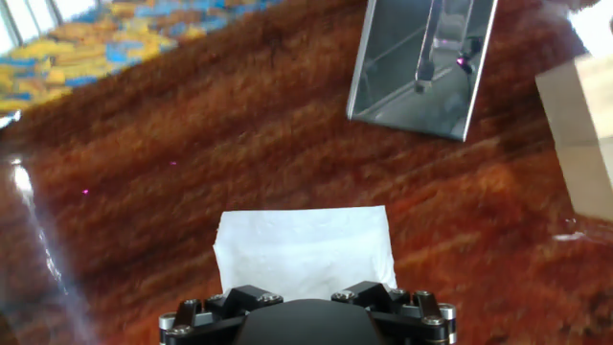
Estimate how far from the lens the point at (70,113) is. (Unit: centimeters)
approximately 37.2 cm
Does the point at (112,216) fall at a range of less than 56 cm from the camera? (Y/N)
Y
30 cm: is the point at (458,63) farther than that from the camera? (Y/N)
Y
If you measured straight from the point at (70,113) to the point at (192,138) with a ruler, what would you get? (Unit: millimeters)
approximately 107 mm
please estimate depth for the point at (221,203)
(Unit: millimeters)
approximately 371 mm
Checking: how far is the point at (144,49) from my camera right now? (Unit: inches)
approximately 14.5 in
